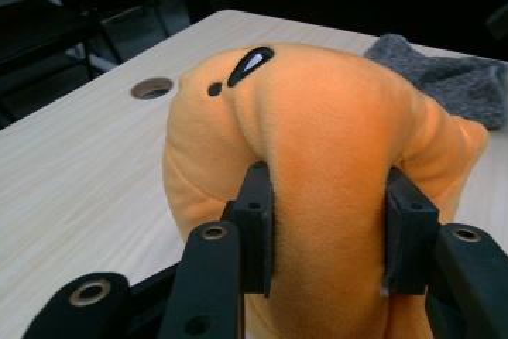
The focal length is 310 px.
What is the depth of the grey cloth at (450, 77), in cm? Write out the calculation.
Physical size ~ 15.7 cm
Edge pixels: (372, 45), (507, 100)
Size in pixels = sqrt((507 - 372)**2 + (100 - 45)**2) = 146 px
Distance = focal length * physical size / size in pixels = 310 * 15.7 / 146 = 33.3 cm
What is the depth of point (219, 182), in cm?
12.2
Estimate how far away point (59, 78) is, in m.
1.650
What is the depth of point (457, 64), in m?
0.324
